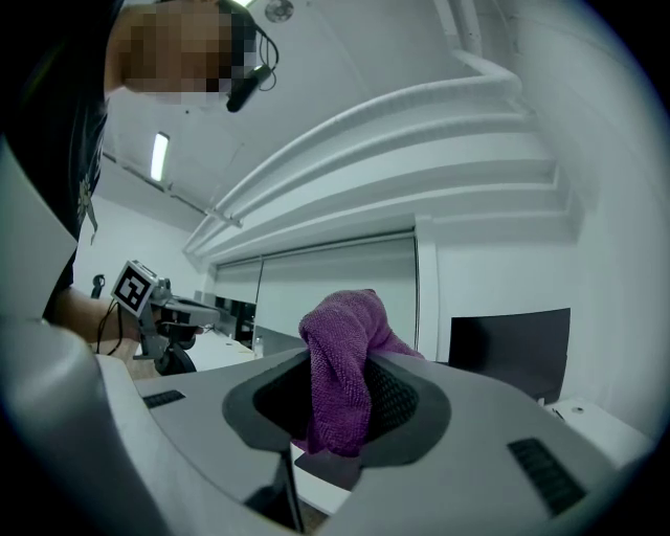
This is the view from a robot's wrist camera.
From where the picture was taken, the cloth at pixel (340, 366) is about 7.8 cm away.
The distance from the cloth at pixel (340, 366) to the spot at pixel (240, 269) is 250.8 cm.
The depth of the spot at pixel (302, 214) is 131.7 cm.
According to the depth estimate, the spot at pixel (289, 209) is 129.6 cm from the camera.
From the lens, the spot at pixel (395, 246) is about 108.9 cm away.
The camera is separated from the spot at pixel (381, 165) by 92.6 cm.
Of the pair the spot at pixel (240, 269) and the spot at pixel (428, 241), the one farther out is the spot at pixel (240, 269).
